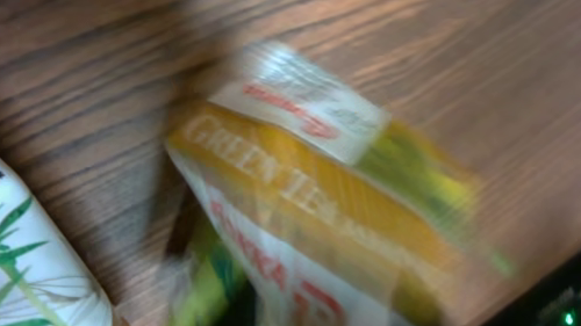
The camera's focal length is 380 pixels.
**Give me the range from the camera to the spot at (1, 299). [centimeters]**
10.7

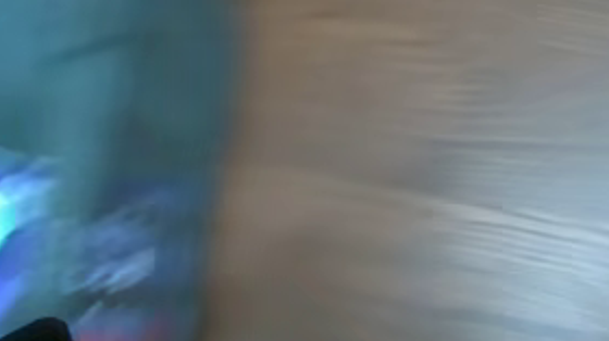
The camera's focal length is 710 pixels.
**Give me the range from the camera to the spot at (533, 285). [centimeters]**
46.6

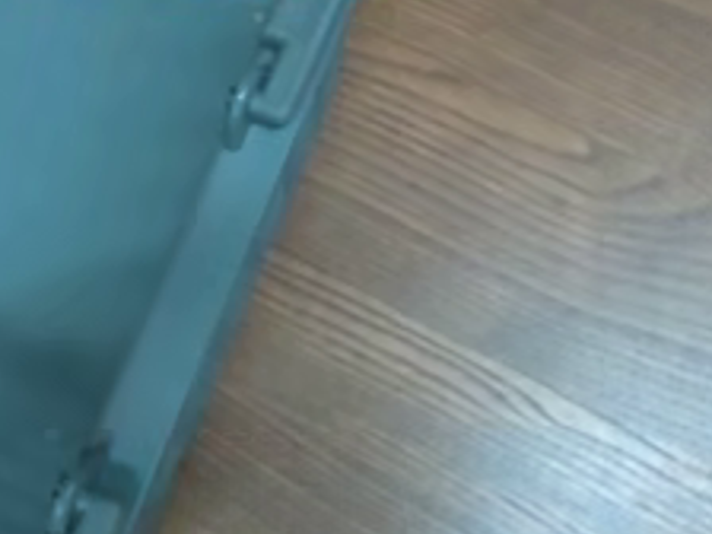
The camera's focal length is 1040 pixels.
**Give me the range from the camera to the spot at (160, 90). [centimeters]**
51.6

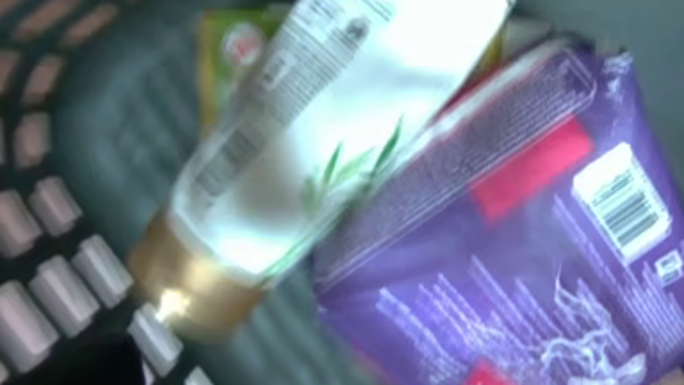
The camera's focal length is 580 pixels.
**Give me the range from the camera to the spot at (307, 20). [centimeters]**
19.8

